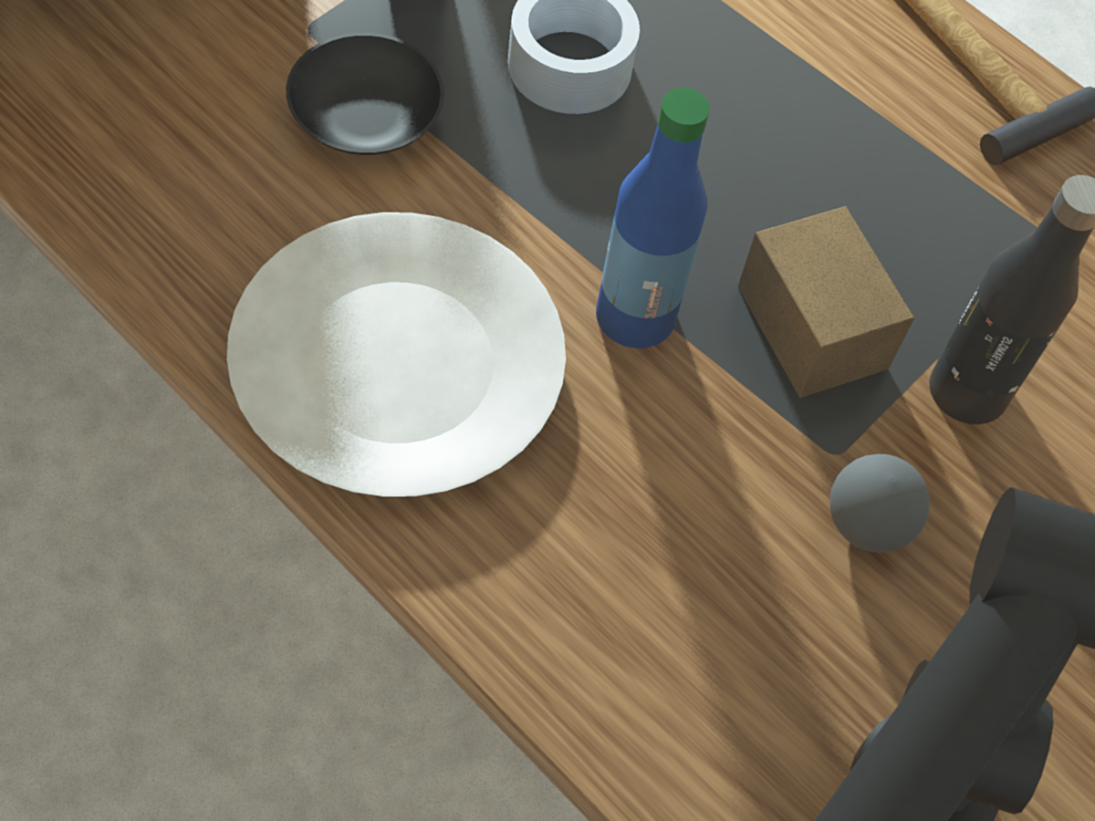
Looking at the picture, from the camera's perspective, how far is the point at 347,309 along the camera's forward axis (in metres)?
1.166

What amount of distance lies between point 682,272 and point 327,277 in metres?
0.262

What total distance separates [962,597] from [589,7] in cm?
55.9

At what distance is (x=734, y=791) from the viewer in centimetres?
101.2

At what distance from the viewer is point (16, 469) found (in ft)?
6.829

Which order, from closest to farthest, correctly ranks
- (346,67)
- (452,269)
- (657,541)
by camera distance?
(657,541) → (452,269) → (346,67)

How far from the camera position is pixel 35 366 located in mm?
2162

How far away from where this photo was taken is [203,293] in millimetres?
1168

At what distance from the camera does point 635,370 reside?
1166 millimetres

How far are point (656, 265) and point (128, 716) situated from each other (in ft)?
3.678

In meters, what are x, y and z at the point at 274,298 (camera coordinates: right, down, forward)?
(-0.196, -0.080, 1.152)

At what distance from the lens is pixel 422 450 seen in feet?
3.640

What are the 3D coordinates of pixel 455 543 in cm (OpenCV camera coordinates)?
(-6.2, 9.0, 108.3)

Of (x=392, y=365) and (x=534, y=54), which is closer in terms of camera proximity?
(x=392, y=365)

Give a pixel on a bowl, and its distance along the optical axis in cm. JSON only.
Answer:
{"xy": [365, 93], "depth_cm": 127.2}

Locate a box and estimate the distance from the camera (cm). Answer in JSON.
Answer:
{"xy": [824, 301], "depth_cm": 112.7}

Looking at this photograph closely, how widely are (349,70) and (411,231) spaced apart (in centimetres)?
17.3

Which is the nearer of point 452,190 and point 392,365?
point 392,365

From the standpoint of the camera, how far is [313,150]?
124.4 centimetres
